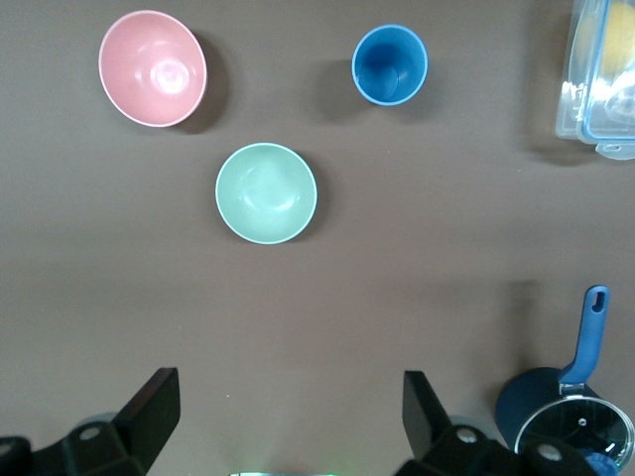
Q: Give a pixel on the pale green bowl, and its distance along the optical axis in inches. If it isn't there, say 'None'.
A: <267, 193>, 22.0 inches
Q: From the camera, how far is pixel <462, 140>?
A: around 21.2 inches
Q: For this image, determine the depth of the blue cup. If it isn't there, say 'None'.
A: around 20.0 inches
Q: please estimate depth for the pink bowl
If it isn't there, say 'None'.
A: around 20.3 inches
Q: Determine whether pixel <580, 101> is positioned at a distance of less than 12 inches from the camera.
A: no
